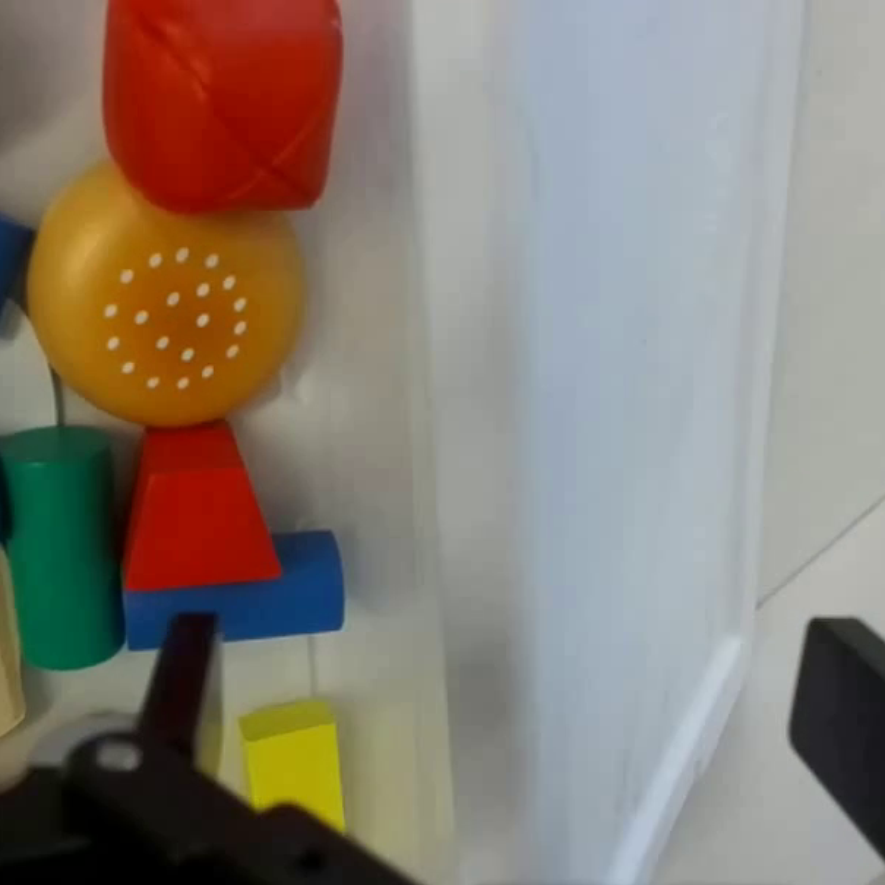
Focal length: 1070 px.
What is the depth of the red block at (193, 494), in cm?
28.4
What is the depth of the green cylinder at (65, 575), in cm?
28.4
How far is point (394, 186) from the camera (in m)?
0.291
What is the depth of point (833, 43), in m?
0.308
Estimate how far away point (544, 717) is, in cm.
18.8
